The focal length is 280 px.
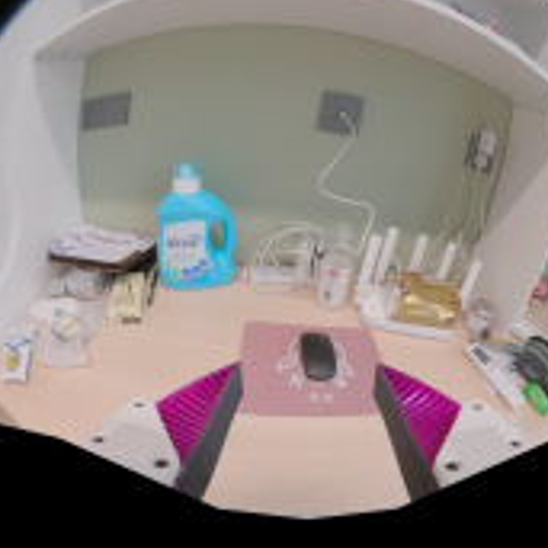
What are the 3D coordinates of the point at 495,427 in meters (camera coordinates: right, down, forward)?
(0.079, 0.059, 0.066)

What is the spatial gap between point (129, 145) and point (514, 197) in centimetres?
97.5

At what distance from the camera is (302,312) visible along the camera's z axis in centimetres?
60.1

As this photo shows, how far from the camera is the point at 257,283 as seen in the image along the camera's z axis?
0.676m

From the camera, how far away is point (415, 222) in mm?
634

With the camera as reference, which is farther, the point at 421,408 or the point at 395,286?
the point at 395,286

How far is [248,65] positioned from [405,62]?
1.147ft

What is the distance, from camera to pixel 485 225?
608 mm

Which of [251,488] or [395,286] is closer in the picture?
[251,488]

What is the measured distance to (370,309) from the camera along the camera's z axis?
56.9 centimetres

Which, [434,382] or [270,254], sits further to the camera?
[270,254]

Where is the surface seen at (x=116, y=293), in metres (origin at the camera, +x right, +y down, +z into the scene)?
(-0.342, 0.043, 0.537)

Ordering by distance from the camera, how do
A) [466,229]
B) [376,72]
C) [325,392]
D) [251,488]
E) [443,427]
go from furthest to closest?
[466,229], [376,72], [325,392], [251,488], [443,427]

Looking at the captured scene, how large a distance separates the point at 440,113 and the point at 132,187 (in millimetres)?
782

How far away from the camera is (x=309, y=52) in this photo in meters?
0.456

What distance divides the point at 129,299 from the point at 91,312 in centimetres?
9.8

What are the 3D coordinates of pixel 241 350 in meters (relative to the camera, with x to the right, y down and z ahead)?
(-0.060, 0.138, 0.492)

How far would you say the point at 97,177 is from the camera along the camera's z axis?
0.629m

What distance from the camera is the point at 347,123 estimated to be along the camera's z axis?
1.734 feet

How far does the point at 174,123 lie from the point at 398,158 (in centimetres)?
52.9

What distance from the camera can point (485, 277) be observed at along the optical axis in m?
0.599

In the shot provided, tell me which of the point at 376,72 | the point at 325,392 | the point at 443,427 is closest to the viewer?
the point at 443,427

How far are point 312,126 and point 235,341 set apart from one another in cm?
47.0
